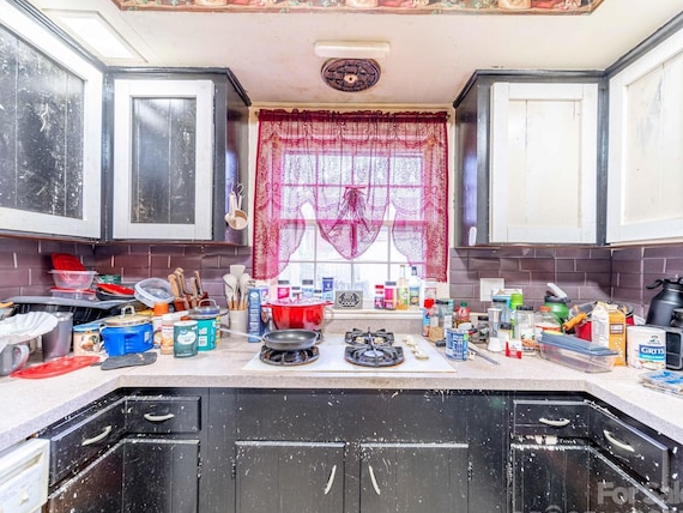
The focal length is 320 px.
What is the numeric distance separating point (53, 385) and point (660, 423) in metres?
1.83

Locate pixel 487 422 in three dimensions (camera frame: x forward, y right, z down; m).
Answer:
(1.16, 0.53, 0.61)

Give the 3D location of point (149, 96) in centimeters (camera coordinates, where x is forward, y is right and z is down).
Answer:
(160, -95, -79)

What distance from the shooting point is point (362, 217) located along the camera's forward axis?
6.15 feet

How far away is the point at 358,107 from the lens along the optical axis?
6.36 ft

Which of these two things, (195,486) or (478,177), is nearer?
(195,486)

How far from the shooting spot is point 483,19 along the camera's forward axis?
4.22ft

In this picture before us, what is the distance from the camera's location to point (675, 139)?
124cm

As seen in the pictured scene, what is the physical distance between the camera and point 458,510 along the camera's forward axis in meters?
1.13

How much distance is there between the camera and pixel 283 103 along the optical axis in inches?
76.9

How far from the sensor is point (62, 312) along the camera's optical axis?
1.38m

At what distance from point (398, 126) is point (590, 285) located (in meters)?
1.44

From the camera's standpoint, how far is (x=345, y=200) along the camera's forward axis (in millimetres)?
1880

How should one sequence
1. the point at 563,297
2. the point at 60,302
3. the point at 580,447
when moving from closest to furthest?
the point at 580,447 < the point at 60,302 < the point at 563,297

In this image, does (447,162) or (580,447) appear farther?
(447,162)

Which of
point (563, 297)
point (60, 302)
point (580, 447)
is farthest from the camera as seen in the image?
point (563, 297)

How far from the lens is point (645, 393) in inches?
40.8

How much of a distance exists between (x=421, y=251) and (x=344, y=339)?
70cm

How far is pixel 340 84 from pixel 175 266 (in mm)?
1382

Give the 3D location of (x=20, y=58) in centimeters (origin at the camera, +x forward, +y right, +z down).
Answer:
(118, -118, -73)

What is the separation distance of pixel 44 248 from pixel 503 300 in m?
2.27

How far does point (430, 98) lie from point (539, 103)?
56cm

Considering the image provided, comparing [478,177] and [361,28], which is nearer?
[361,28]
